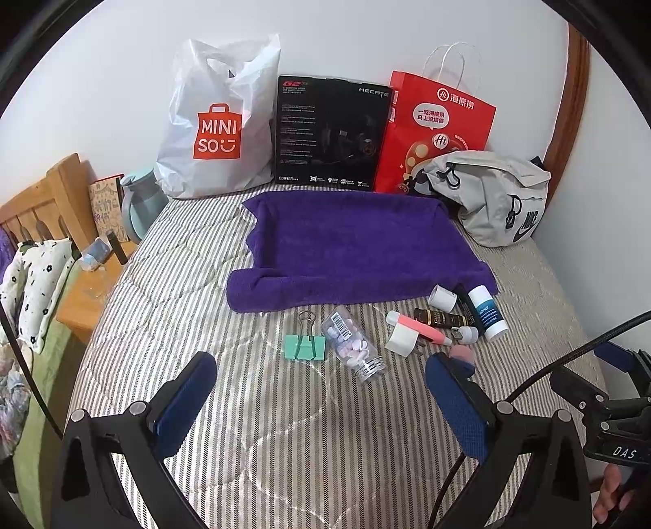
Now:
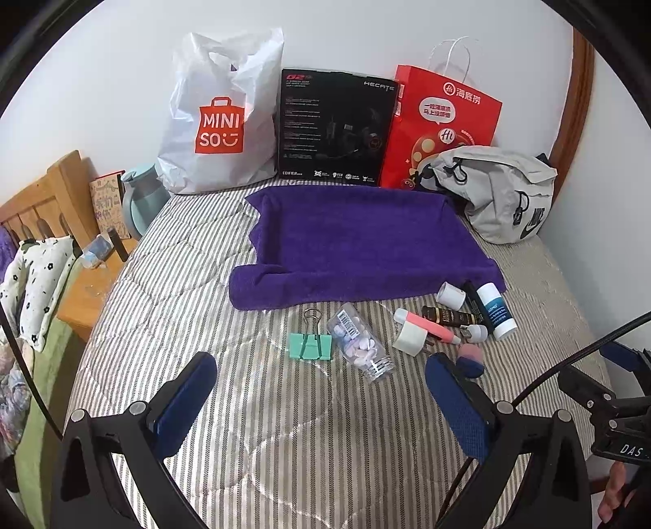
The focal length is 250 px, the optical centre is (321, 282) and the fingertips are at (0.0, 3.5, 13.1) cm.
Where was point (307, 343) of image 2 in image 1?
[302, 344]
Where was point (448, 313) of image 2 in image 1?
[440, 315]
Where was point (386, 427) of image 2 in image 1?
[378, 425]
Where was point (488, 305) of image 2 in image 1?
[479, 307]
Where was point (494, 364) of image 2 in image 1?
[485, 365]
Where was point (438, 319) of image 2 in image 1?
[430, 321]
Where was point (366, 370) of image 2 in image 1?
[358, 370]
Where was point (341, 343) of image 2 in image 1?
[335, 344]
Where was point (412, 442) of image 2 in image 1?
[403, 440]
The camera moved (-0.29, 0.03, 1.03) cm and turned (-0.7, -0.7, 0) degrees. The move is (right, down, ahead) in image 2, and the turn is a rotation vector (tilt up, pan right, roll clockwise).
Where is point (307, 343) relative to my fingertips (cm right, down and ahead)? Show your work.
Match in image 1: (302, 344)
Lens distortion: small
With the camera's turn undone = (302, 344) rotated by (0.7, 0.7, 0) degrees = (305, 341)
Disparity in x = 305 - 307 = -2 px, too small to triangulate
Estimated depth ≈ 24.6 cm
Right of the camera ≈ -1.4 cm
Down from the camera ≈ 6.2 cm
Offset = (right, down, depth) - fingertips = (-1.4, 6.2, 24.6) - (0.0, 3.5, 13.1) = (-1.4, 2.7, 11.5) cm
Is that point where the fingertips would close? no
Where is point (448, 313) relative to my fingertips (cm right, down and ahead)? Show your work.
Match in image 1: (440, 315)
Lens distortion: too large to triangulate
Estimated depth ≈ 28.3 cm
Right of the camera ≈ 15.9 cm
Down from the camera ≈ 3.9 cm
Offset = (right, down, depth) - fingertips = (15.9, 3.9, 28.3) - (0.0, 3.5, 13.1) = (15.9, 0.4, 15.2) cm
Is that point where the fingertips would close? no
